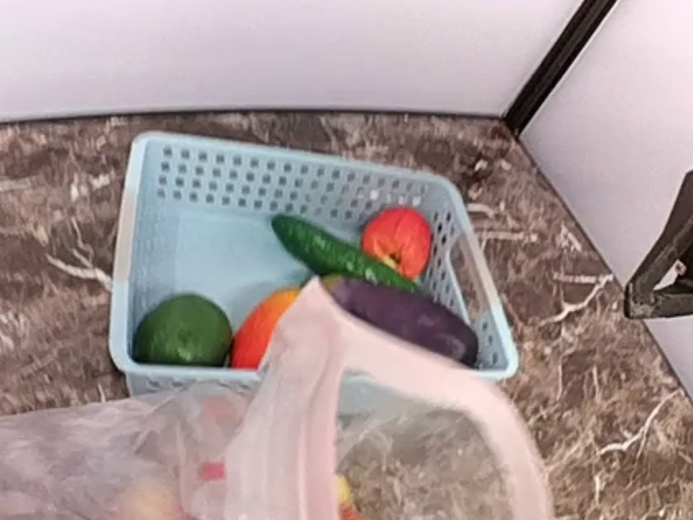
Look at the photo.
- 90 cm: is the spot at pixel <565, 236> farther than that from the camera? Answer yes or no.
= no
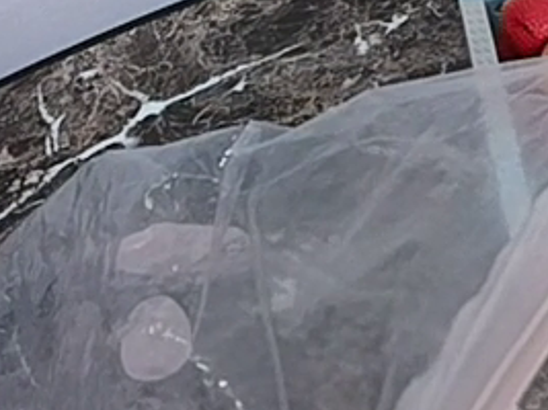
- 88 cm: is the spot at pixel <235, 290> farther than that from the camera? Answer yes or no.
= no
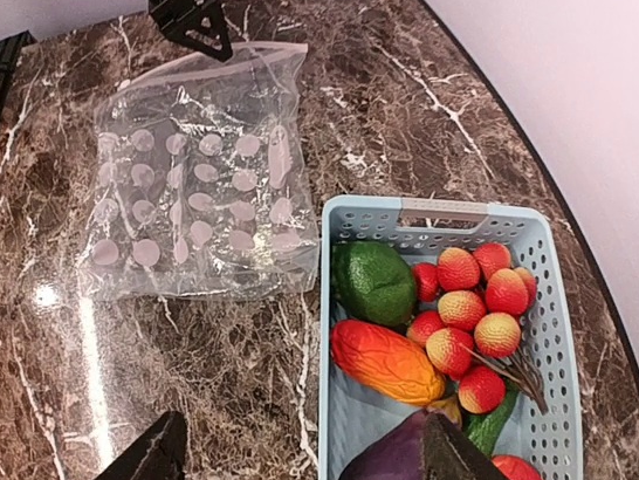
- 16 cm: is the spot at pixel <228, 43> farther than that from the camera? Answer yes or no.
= yes
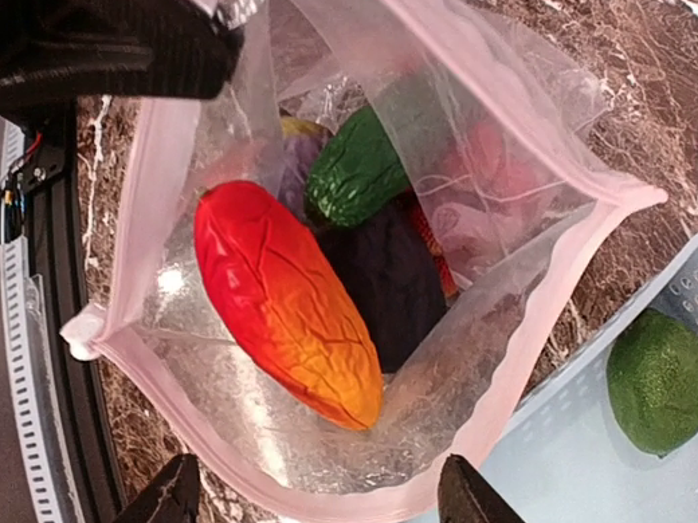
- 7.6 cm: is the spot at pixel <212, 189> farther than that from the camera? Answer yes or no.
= yes
